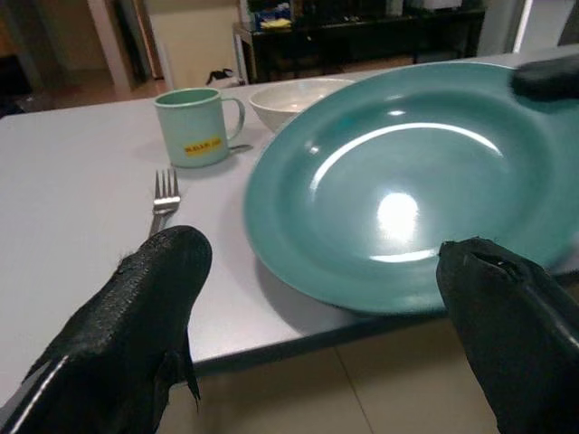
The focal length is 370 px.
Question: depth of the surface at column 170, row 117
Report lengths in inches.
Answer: about 15in

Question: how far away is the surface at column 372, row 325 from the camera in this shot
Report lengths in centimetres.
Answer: about 21cm

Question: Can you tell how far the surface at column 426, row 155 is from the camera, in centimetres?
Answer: about 26cm

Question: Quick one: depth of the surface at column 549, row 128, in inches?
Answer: about 8in

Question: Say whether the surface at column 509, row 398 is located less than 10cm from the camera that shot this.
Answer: yes

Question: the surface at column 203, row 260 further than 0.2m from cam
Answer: no

